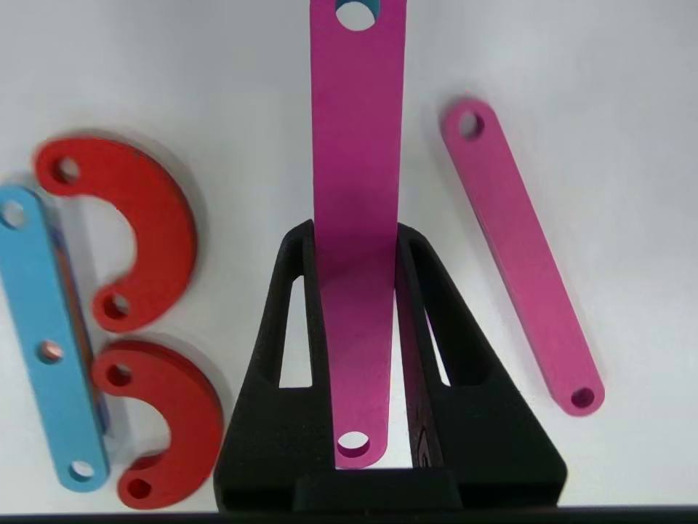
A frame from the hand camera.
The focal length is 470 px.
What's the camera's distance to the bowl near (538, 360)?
No bowl visible.
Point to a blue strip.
(46, 341)
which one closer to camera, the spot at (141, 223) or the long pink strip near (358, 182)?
The long pink strip near (358, 182).
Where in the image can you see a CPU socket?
Not visible.
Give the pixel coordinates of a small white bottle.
Small white bottle not visible.
